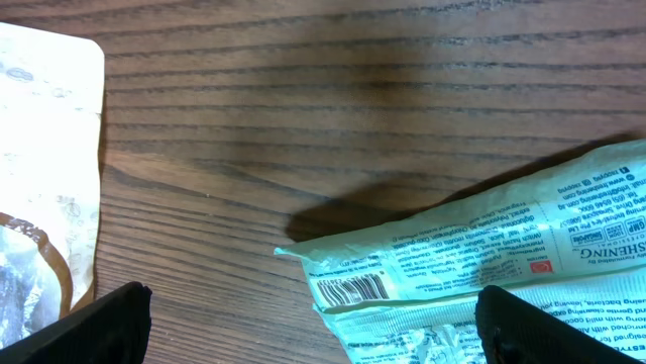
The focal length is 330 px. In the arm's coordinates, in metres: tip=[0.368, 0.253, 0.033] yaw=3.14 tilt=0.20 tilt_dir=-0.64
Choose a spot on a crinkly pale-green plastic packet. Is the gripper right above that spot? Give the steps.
Crinkly pale-green plastic packet: at (543, 238)
Going straight down, the gripper lands at: (328, 266)
Error right in the image ≈ 0.061 m
Error up in the image ≈ 0.019 m
Image right, in the arm's axes = (cos(yaw), sin(yaw)) = (cos(3.14), sin(3.14)) = (-1.000, 0.002)
Image up, in the arm's axes = (-sin(yaw), cos(yaw)) = (-0.002, -1.000)
Move = error right * image right + error up * image up = 0.061 * (-1.000, 0.002) + 0.019 * (-0.002, -1.000) = (-0.061, -0.019) m
Target = tip + move = (0.368, 0.253) + (-0.061, -0.019) = (0.307, 0.234) m
Distance to move = sqrt((-0.061)^2 + (-0.019)^2) = 0.064 m
Lined up (within 0.02 m)? 0.064 >= 0.02, so no
